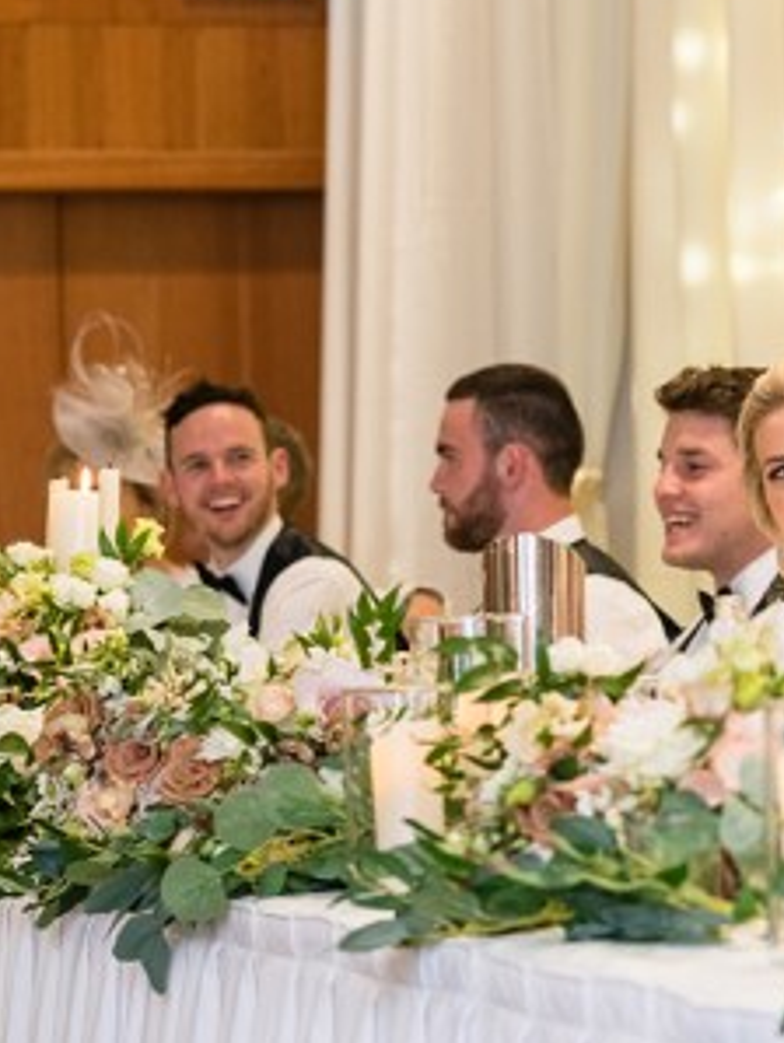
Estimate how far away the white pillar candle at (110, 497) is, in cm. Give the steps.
Edges: (110, 468), (110, 534)
Actual size ≈ 9.1 cm
Size in pixels = 534 − 468 = 66 px
Focal length ≈ 3890 px
Depth = focal length × actual size / size in pixels = 3890 × 9.1 / 66 = 536.3 cm
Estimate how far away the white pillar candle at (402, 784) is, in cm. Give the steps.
Edges: (398, 719), (409, 842)
Actual size ≈ 11.7 cm
Size in pixels = √((409 − 398)² + (842 − 719)²) = 123 px
Depth = focal length × actual size / size in pixels = 3890 × 11.7 / 123 = 370.0 cm
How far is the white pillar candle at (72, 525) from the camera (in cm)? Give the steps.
Edges: (64, 480), (64, 561)
Actual size ≈ 10.7 cm
Size in pixels = 561 − 480 = 81 px
Depth = focal length × actual size / size in pixels = 3890 × 10.7 / 81 = 513.9 cm
